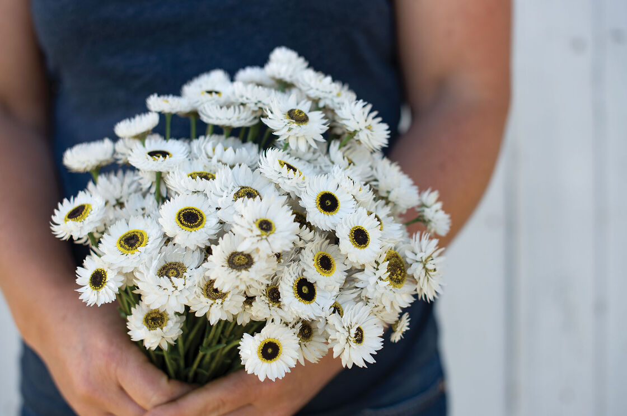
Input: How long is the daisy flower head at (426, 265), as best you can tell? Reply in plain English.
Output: Tip to tip, the daisy flower head at (426, 265) measures about 1.7 inches.
